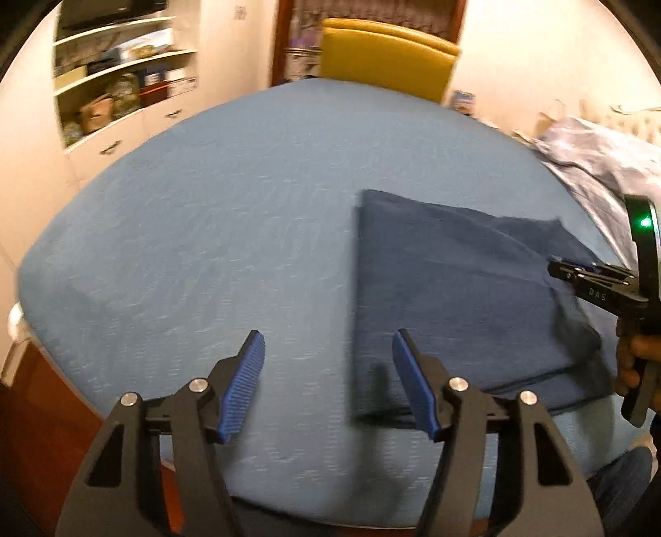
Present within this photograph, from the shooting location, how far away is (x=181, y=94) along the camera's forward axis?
1.015 metres

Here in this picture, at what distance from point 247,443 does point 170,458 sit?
0.046 metres

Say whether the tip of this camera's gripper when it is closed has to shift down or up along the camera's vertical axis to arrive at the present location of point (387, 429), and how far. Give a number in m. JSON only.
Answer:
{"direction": "down", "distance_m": 0.053}

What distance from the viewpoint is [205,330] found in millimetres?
149

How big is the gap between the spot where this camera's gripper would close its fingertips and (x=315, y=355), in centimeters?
2.7

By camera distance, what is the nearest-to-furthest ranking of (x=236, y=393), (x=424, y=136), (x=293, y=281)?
(x=236, y=393) < (x=293, y=281) < (x=424, y=136)

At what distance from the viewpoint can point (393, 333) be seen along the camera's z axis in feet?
0.514

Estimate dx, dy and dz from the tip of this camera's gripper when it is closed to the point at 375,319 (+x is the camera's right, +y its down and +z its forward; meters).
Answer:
(0.030, -0.004, 0.032)

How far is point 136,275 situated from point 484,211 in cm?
39.9

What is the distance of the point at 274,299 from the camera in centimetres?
17.4

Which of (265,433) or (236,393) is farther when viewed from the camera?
(265,433)

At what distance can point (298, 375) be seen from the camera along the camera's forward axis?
5.56 inches

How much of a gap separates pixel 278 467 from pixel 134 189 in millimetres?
322

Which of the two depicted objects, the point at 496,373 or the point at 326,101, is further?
the point at 326,101

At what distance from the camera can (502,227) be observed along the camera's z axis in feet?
0.875

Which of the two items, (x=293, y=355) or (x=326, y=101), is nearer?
(x=293, y=355)

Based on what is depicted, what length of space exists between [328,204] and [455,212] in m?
0.142

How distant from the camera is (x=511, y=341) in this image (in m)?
0.156

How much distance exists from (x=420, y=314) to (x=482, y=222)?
6.97 inches

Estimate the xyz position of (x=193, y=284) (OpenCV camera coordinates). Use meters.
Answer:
(-0.099, 0.009, 0.169)

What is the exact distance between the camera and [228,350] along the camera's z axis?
14.4cm

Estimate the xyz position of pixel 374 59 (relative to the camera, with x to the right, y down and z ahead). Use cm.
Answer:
(24.9, -118.4, 104.7)

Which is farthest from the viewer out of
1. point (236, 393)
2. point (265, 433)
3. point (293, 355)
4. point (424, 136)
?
point (424, 136)

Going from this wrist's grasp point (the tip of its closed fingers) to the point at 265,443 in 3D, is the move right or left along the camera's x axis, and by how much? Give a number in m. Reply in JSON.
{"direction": "left", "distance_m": 0.034}

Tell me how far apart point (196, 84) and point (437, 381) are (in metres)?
1.772

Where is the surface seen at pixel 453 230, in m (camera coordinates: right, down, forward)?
(0.125, -0.043, 0.235)

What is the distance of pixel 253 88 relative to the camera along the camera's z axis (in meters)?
1.662
